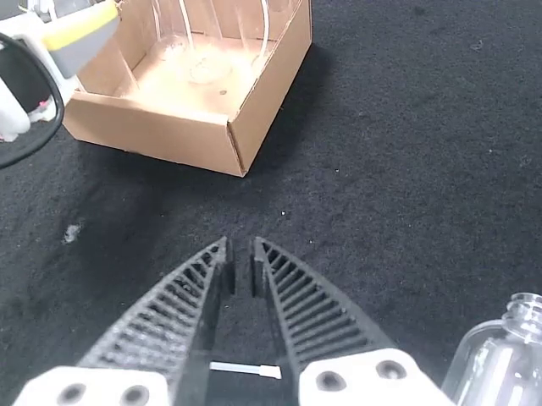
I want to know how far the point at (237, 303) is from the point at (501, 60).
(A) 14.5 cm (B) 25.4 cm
B
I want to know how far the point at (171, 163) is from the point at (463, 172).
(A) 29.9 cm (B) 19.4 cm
B
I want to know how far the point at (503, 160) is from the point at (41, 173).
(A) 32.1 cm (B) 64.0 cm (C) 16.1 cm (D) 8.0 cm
A
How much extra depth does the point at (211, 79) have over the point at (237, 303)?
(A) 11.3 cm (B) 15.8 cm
A
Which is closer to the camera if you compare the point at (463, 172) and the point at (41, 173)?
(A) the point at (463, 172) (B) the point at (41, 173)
A
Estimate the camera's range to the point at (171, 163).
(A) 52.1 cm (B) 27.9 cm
B
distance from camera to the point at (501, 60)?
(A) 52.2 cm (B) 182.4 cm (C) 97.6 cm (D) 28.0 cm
D
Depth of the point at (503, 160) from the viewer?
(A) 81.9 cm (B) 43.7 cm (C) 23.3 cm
C
